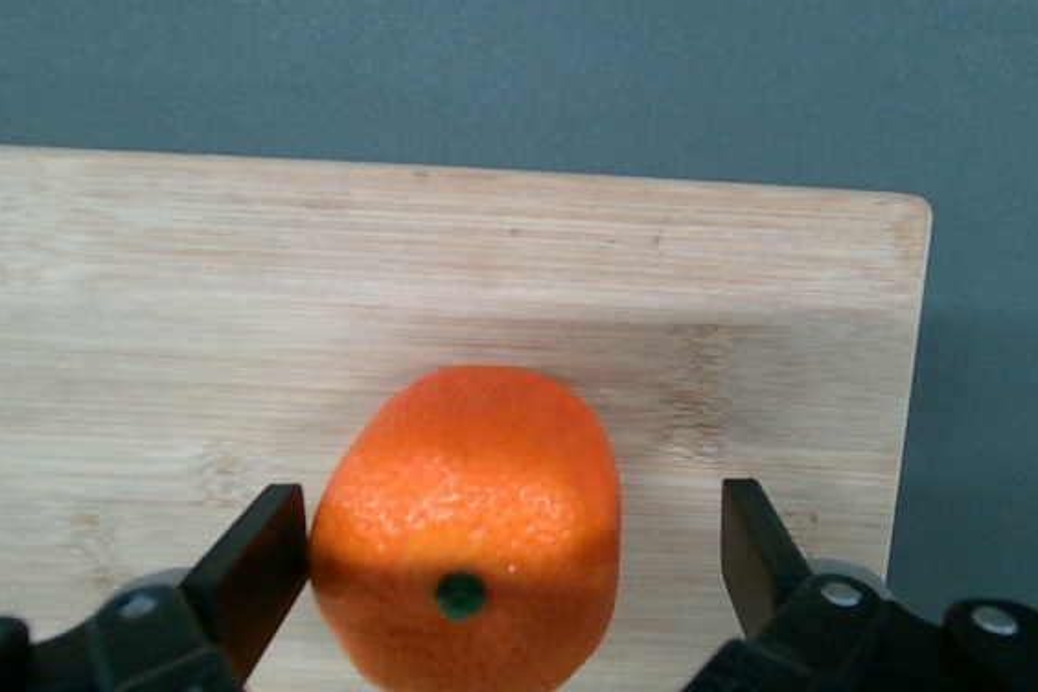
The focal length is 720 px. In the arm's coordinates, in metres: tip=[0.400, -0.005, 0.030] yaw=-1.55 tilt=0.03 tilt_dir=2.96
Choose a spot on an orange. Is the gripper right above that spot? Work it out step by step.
Orange: at (468, 527)
Going straight down, the gripper lands at: (516, 527)
Offset right in the picture ≈ -0.006 m
Offset up in the picture ≈ 0.017 m
Picture right, in the arm's axes = (cos(yaw), sin(yaw)) = (cos(-1.55), sin(-1.55)) = (0.021, -1.000)
Picture up, in the arm's axes = (-sin(yaw), cos(yaw)) = (1.000, 0.021)
Move = offset right · picture right + offset up · picture up = -0.006 · (0.021, -1.000) + 0.017 · (1.000, 0.021) = (0.017, 0.006) m
Target = tip + move = (0.400, -0.005) + (0.017, 0.006) = (0.417, 0.001) m
Distance to move = √(0.017² + 0.006²) = 0.018 m
Lined up (within 0.02 m)? 0.018 < 0.02, so yes
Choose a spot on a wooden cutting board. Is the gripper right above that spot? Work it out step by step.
Wooden cutting board: at (194, 324)
Going straight down, the gripper lands at: (516, 527)
Offset right in the picture ≈ -0.083 m
Offset up in the picture ≈ 0.044 m
Picture right, in the arm's axes = (cos(yaw), sin(yaw)) = (cos(-1.55), sin(-1.55)) = (0.021, -1.000)
Picture up, in the arm's axes = (-sin(yaw), cos(yaw)) = (1.000, 0.021)
Move = offset right · picture right + offset up · picture up = -0.083 · (0.021, -1.000) + 0.044 · (1.000, 0.021) = (0.042, 0.084) m
Target = tip + move = (0.400, -0.005) + (0.042, 0.084) = (0.442, 0.079) m
Distance to move = √(0.042² + 0.084²) = 0.094 m
Lined up (within 0.02 m)? 0.094 ≥ 0.02, so no
